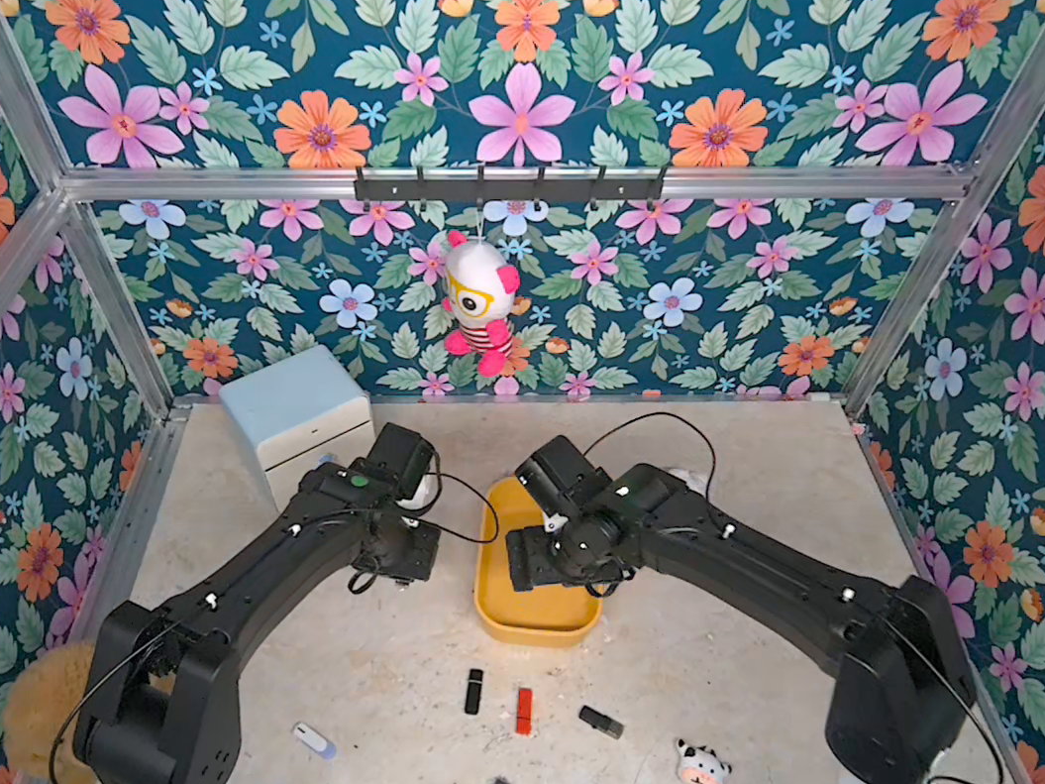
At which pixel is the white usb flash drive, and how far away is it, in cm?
(307, 734), 87.2 cm
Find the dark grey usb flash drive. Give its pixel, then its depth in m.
(593, 718), 0.886 m
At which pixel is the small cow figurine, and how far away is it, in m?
(703, 769), 0.826 m
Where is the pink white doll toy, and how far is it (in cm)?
(482, 290), 99.1 cm
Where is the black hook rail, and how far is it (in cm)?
(420, 187), 93.6 cm
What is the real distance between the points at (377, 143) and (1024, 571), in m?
0.97
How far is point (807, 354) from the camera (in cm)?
120.5
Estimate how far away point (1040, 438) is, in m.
0.88
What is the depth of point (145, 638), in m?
0.47
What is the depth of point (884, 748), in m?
0.48
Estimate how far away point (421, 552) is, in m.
0.80
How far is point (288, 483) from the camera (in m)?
1.03
